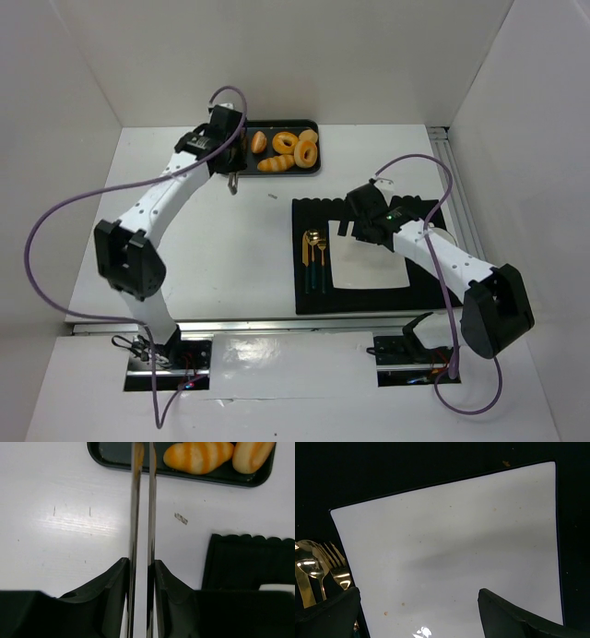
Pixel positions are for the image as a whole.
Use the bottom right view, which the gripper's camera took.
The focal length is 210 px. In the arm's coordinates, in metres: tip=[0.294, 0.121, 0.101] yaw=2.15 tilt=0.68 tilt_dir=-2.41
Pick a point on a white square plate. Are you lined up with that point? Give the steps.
White square plate: at (453, 557)
Where the gripper would land if lowered vertically: (429, 571)
Error right in the picture ≈ 0.025 m
Error up in the picture ≈ 0.015 m
Picture right, in the arm's axes = (cos(yaw), sin(yaw)) = (cos(2.15), sin(2.15)) = (-0.547, 0.837)
Picture up, in the arm's axes = (-sin(yaw), cos(yaw)) = (-0.837, -0.547)
Move = error right * picture right + error up * picture up = 0.025 * (-0.547, 0.837) + 0.015 * (-0.837, -0.547) = (-0.026, 0.013) m
Goal = tip + move = (0.294, 0.121) + (-0.026, 0.013) = (0.268, 0.134) m
Distance to move = sqrt((-0.026)^2 + 0.013^2) = 0.029 m
Lined up (within 0.02 m)? 0.029 >= 0.02, so no
